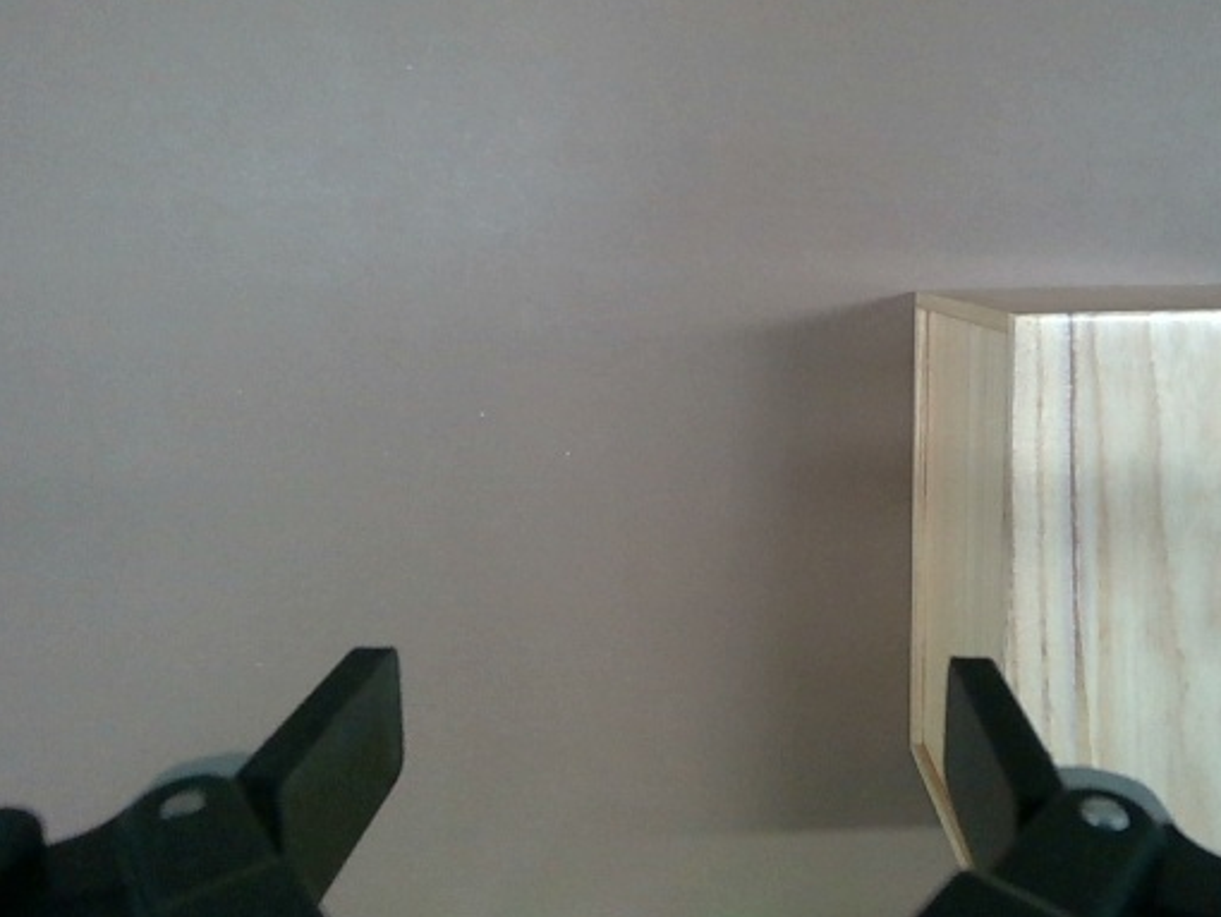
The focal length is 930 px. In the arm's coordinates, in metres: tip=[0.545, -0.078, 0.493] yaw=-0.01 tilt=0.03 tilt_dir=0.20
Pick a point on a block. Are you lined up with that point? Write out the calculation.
Block: at (1200, 506)
Going straight down, the gripper lands at: (699, 390)
Error right in the picture ≈ 0.252 m
Error up in the picture ≈ -0.040 m
Picture right, in the arm's axes = (cos(yaw), sin(yaw)) = (cos(-0.01), sin(-0.01)) = (1.000, -0.010)
Picture up, in the arm's axes = (-sin(yaw), cos(yaw)) = (0.010, 1.000)
Move = error right * picture right + error up * picture up = 0.252 * (1.000, -0.010) + (-0.040) * (0.010, 1.000) = (0.252, -0.043) m
New position = tip + move = (0.545, -0.078) + (0.252, -0.043) = (0.797, -0.121) m
Length of the move = sqrt(0.252^2 + (-0.043)^2) = 0.256 m
Lined up (within 0.02 m)? 0.256 >= 0.02, so no
